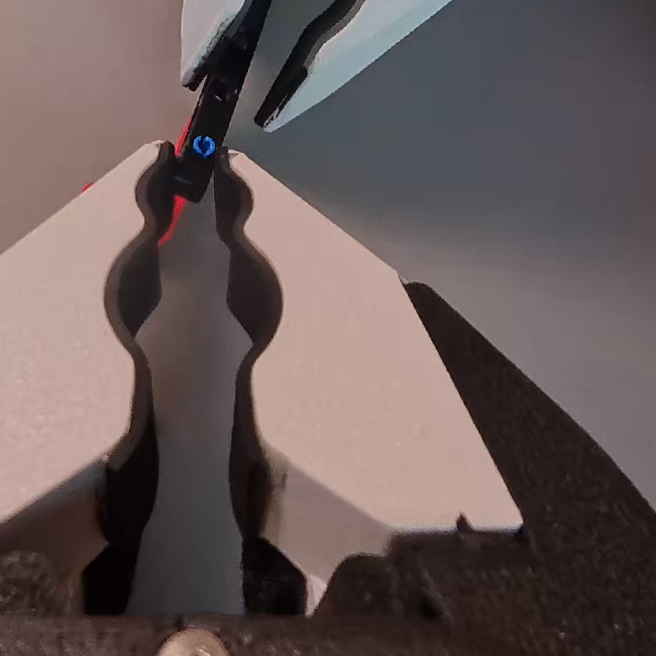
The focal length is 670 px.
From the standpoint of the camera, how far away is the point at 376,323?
0.303 feet

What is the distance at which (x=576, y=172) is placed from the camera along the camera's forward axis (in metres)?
0.236

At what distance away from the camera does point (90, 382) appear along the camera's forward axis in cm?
7.8

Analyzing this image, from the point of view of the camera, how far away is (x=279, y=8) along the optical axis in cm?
18.9
